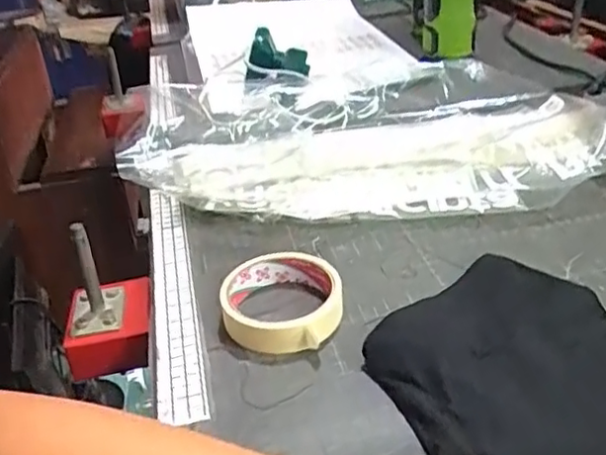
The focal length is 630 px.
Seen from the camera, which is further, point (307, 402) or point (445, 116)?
point (445, 116)

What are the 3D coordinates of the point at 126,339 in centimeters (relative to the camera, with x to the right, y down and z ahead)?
(-14.2, 9.0, 50.4)

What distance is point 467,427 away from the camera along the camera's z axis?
1.193 feet

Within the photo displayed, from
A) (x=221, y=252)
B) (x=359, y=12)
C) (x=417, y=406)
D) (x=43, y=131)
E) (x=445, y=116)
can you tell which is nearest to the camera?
(x=417, y=406)

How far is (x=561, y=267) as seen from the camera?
500 millimetres

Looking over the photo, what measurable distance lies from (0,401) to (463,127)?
1.736 feet

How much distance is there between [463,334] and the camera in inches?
16.42

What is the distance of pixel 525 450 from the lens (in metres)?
0.353

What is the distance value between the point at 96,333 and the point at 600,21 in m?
0.933

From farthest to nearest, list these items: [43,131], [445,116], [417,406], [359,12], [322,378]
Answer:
[43,131], [359,12], [445,116], [322,378], [417,406]

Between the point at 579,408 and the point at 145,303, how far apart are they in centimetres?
33.0

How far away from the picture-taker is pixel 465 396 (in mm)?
377

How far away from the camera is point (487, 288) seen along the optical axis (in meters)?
0.465

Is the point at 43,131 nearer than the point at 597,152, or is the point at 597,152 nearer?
the point at 597,152

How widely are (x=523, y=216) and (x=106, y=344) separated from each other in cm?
37.9

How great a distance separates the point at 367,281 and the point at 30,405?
10.21 inches

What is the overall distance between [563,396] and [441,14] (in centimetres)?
66.6

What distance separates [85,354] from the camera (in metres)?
0.509

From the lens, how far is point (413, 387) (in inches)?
15.04

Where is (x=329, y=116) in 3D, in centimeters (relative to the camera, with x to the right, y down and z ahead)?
(3.2, -13.4, 76.0)

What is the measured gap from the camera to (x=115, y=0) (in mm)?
2606

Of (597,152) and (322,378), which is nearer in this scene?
(322,378)

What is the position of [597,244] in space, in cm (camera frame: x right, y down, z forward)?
(24.5, 1.4, 52.3)
